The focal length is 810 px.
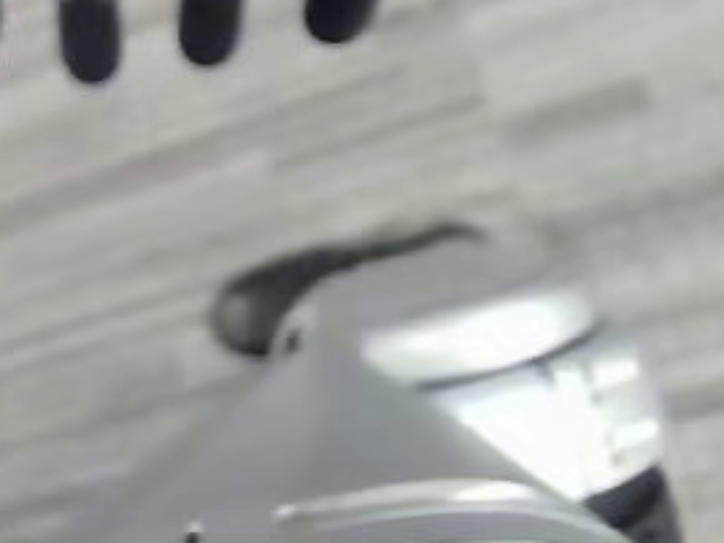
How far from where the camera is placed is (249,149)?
0.57 m

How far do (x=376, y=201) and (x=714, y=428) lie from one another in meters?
0.24

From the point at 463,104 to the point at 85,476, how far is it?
15.23 inches

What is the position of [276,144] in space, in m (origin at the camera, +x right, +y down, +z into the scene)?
(-0.059, -0.088, 0.572)

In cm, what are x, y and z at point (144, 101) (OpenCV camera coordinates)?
(-15.6, -12.3, 57.3)

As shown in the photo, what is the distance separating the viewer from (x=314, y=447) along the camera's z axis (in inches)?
8.33

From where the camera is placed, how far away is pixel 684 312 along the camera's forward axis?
57.4 cm

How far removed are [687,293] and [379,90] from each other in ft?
0.74

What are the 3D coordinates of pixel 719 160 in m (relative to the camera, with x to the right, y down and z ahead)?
(0.213, -0.071, 0.561)

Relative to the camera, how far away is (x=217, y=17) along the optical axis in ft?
0.59

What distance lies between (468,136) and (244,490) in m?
0.41

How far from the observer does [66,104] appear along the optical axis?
1.889ft

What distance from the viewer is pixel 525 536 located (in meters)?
0.17

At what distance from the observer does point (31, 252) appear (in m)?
0.59

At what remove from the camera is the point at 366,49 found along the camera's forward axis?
56.0 centimetres

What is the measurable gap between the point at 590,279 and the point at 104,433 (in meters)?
0.35

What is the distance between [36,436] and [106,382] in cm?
7.4

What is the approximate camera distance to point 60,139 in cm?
58.0
